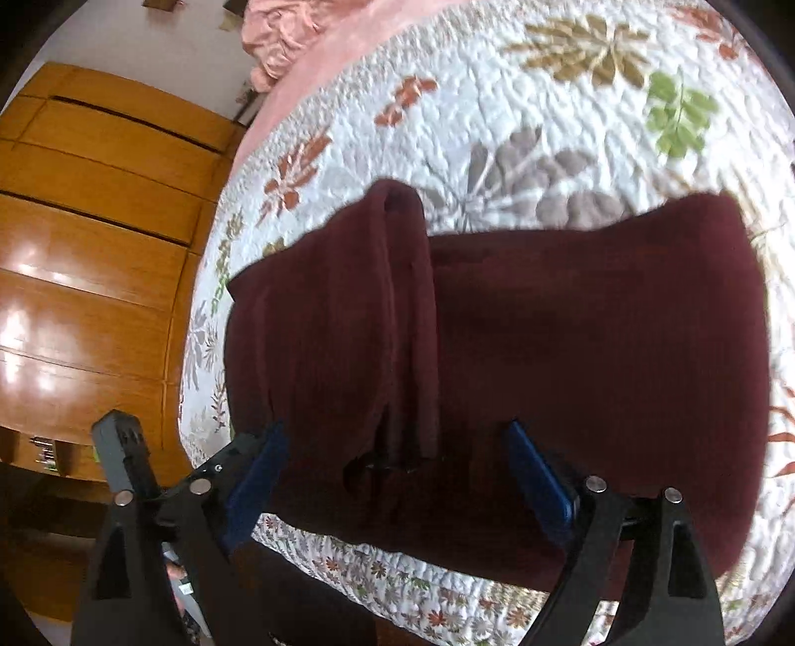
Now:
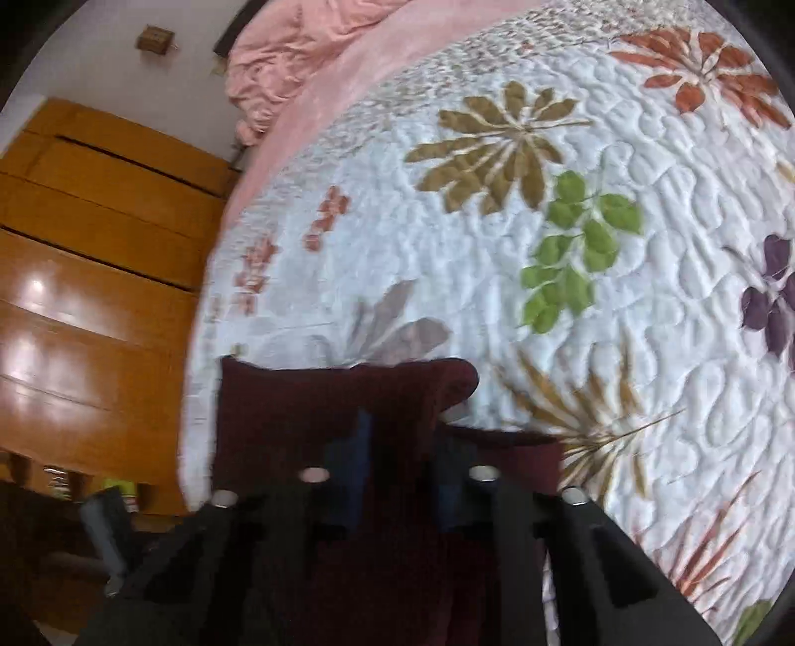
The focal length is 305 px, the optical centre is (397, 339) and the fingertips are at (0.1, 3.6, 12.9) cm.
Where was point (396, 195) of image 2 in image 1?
[498, 71]
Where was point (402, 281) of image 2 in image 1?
[527, 126]
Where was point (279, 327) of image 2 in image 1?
[343, 200]
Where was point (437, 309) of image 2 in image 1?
[576, 143]
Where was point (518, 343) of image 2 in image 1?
[663, 165]
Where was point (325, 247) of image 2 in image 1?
[411, 117]
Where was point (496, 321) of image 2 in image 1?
[637, 151]
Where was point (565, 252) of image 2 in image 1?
[672, 116]
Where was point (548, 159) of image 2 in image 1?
[640, 62]
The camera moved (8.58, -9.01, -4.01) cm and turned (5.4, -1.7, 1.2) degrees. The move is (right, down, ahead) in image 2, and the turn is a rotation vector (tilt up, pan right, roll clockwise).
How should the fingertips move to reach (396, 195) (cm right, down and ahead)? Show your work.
Same point in image 1: (498, 71)
Lens distortion: too large to triangulate
Estimated depth ≈ 23.0 cm
Right of the camera ≈ -0.1 cm
Down from the camera ≈ -11.7 cm
From the fingertips = (right, down, depth) - fingertips = (-0.1, -11.7, 23.0) - (0.1, 3.6, 12.9) = (-0.2, -15.3, 10.1) cm
Between the fingers? no
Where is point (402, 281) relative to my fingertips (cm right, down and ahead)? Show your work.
Same point in image 1: (527, 126)
Lens distortion: too large to triangulate
Estimated depth ≈ 20.5 cm
Right of the camera = (x - centre x) · depth / focal length = (402 - 397) · 20.5 / 305 = 0.3 cm
Down from the camera = (y - centre y) · depth / focal length = (281 - 339) · 20.5 / 305 = -3.9 cm
From the fingertips = (right, down, depth) - fingertips = (0.3, -3.9, 20.5) - (0.1, 3.6, 12.9) = (0.2, -7.5, 7.6) cm
Between the fingers? no
